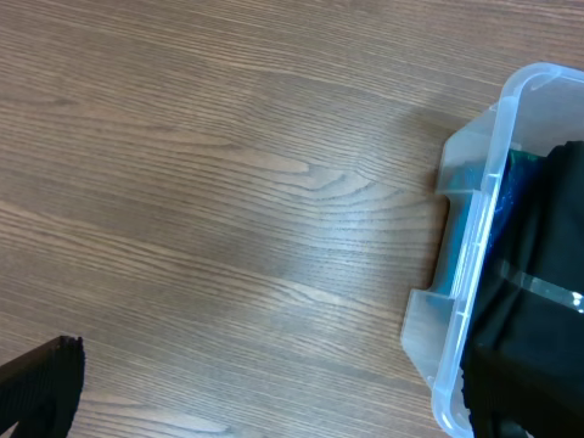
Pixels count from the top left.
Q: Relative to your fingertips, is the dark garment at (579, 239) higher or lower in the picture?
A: higher
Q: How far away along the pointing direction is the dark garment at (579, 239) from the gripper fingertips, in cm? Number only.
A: 21.4
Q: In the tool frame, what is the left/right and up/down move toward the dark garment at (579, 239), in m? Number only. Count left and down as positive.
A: -0.255, 0.084
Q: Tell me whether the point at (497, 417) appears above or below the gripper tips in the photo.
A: below
